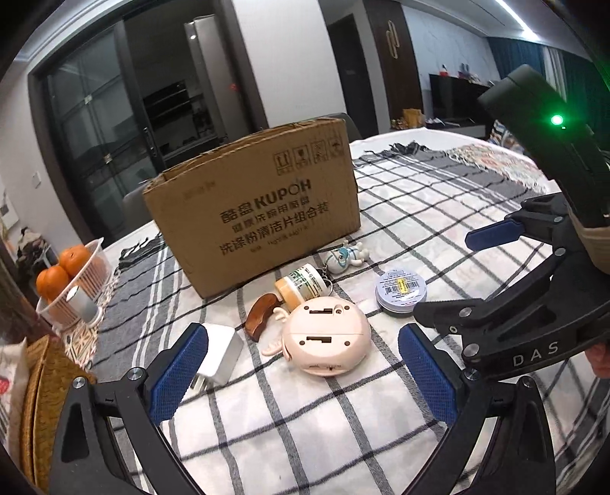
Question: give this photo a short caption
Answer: grippers over a cluttered checked tablecloth

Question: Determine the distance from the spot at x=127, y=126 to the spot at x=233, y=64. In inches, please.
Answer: 32.1 inches

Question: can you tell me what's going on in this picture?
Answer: black grippers with padded fingers reach over a table with a checked cloth, where a cardboard box, a white plug adapter, a round pinkish plastic item and other small things sit near a basket of orange fruit.

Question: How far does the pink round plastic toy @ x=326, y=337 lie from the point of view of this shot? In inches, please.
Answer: 6.5 inches

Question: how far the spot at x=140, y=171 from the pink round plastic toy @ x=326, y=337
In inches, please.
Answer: 65.4 inches

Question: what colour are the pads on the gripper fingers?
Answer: the pads are dark blue.

